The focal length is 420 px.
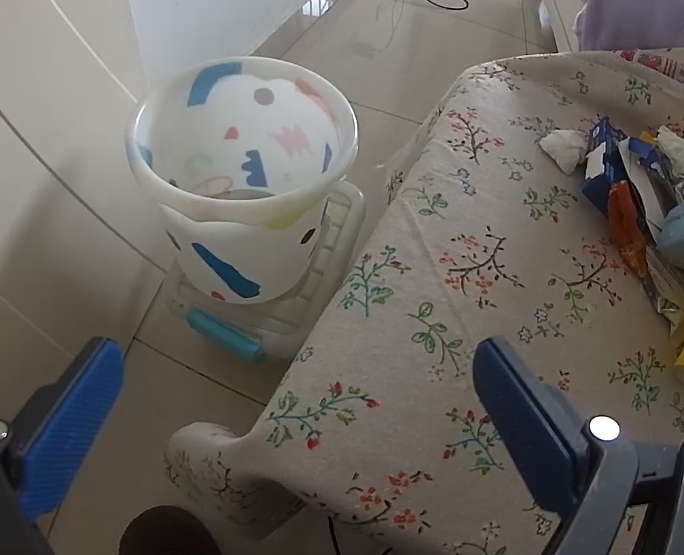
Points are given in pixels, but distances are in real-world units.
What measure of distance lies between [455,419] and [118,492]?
1.459ft

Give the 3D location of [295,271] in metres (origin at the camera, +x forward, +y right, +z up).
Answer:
(0.408, -0.046, 0.006)

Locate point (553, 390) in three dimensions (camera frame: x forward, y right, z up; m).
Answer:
(0.084, 0.048, -0.027)

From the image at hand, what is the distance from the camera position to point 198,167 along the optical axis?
1.402ft

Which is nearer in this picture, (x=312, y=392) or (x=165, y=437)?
(x=312, y=392)

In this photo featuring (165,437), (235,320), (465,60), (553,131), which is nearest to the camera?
(553,131)

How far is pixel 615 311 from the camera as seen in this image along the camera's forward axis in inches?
9.47

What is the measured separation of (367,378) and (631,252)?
0.212 m

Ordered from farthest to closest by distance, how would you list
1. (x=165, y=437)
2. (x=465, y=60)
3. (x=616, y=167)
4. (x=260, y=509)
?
(x=465, y=60), (x=165, y=437), (x=616, y=167), (x=260, y=509)

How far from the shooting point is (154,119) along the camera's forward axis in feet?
1.057

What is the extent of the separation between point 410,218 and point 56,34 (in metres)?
0.300

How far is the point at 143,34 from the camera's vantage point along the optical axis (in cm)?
44.4

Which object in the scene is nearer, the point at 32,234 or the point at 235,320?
the point at 32,234

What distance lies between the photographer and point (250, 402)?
500mm

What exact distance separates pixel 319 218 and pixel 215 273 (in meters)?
0.107

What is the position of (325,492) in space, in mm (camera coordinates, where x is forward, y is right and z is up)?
(180, -6, -103)

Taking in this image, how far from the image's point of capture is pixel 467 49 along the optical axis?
3.164 ft

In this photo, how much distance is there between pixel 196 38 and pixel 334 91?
1.258 feet

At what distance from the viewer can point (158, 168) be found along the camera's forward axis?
1.172ft

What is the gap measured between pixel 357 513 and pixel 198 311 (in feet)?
0.976

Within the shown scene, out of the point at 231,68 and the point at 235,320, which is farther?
the point at 235,320

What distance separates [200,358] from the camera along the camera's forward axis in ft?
1.697

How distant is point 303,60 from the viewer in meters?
0.860
